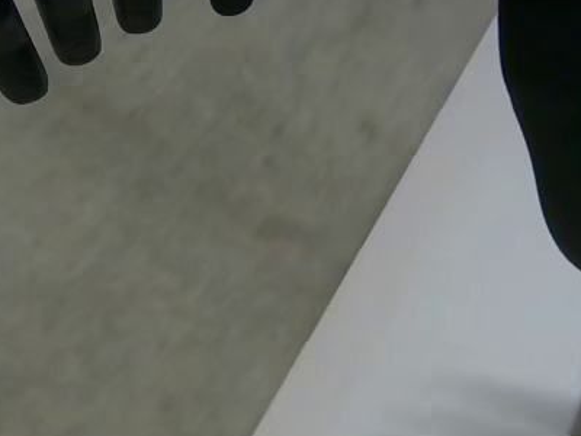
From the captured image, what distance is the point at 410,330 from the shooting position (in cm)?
47.1

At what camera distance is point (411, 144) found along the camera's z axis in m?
0.76

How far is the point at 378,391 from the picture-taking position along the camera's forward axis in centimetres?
45.4

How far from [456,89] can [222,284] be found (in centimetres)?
40.4

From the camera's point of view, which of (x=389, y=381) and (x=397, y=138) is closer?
(x=389, y=381)

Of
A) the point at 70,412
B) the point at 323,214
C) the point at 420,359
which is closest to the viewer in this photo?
the point at 420,359

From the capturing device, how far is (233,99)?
0.69 metres

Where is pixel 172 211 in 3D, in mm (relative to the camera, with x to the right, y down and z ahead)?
(-138, -7, 653)

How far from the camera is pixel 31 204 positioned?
23.83 inches

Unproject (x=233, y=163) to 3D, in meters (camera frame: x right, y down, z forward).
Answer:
(-0.070, -0.065, 0.684)

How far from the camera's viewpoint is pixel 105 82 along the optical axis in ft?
2.13

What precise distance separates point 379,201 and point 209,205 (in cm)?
21.9

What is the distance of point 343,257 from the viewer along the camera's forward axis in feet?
2.33

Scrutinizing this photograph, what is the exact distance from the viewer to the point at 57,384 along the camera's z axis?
23.19 inches

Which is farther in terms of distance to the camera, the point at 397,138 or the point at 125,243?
the point at 397,138

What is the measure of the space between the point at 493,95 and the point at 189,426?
0.49m

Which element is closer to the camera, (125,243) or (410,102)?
(125,243)

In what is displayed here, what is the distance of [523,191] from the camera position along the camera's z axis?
1.482 feet

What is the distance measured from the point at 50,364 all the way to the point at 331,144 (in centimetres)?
42.0

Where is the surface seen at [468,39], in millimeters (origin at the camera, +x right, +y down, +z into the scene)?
(245, -246, 813)

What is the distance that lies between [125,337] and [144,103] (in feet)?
0.89

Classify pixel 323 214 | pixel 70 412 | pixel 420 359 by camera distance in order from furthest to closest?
1. pixel 323 214
2. pixel 70 412
3. pixel 420 359

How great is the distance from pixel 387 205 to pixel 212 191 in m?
0.22
